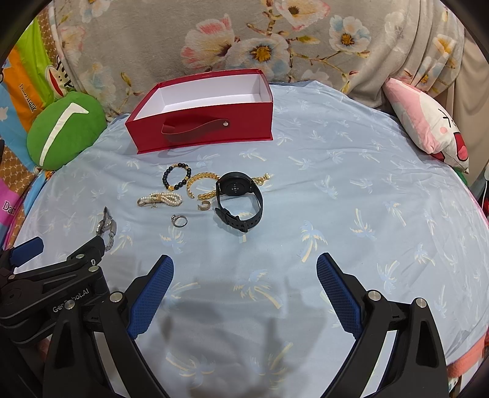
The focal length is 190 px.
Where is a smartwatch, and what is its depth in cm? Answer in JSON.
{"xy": [233, 184], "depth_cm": 26.4}
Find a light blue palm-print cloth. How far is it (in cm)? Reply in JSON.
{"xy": [245, 321], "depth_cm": 16.9}
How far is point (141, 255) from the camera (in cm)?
22.3
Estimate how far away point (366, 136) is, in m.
0.425
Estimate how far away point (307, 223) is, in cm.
24.9
